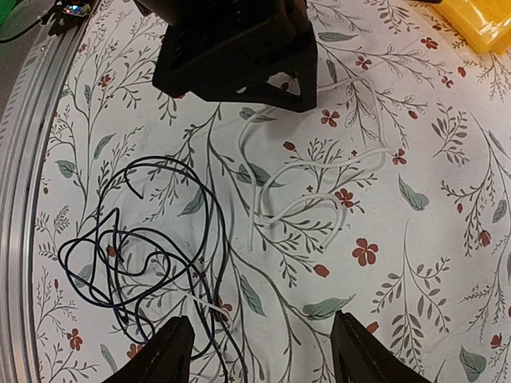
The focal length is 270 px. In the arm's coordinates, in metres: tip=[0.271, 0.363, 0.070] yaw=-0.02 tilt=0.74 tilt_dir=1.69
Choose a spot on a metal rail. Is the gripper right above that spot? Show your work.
Metal rail: at (24, 160)
Spot straight below the gripper: (272, 306)
Gap right in the picture ≈ -0.261 m
Gap up in the picture ≈ 0.122 m
Picture right, in the arm's axes = (cos(yaw), sin(yaw)) = (cos(-0.02), sin(-0.02)) = (1.000, -0.020)
Picture up, in the arm's axes = (-sin(yaw), cos(yaw)) = (0.020, 1.000)
Move = gap right · picture right + gap up · picture up = -0.261 · (1.000, -0.020) + 0.122 · (0.020, 1.000) = (-0.259, 0.127) m
Goal = tip + move = (0.271, 0.363) + (-0.259, 0.127) = (0.012, 0.490) m
Length of the move = √((-0.259)² + 0.127²) = 0.288 m
Lined up (within 0.02 m)? 0.288 ≥ 0.02, so no
